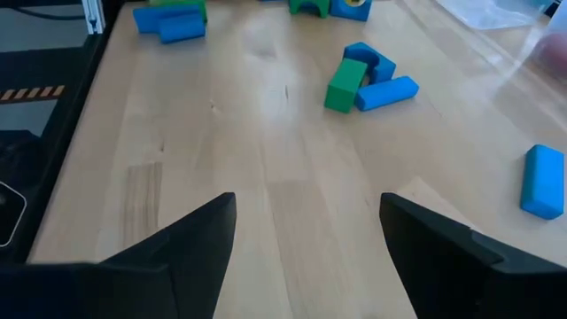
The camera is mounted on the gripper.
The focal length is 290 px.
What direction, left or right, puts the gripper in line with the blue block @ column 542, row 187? right
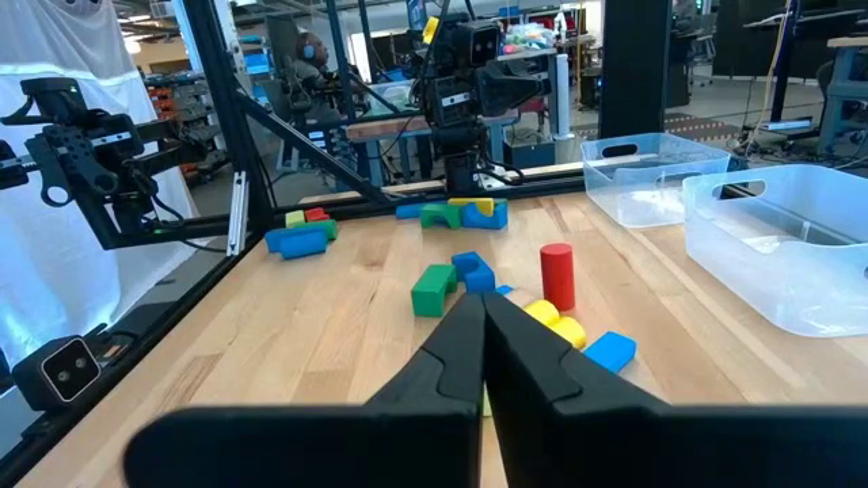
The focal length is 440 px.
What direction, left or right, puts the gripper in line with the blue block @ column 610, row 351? right
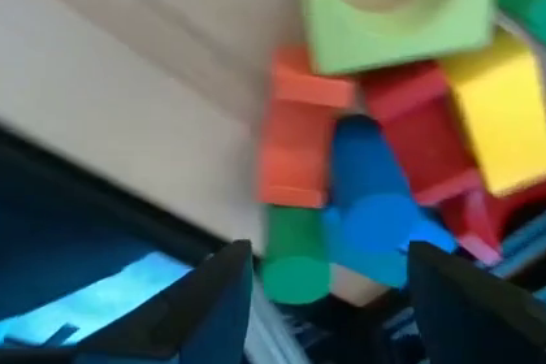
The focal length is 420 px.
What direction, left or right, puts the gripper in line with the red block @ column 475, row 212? right
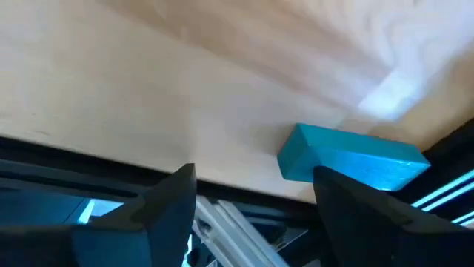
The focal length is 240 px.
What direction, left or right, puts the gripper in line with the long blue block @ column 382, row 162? right
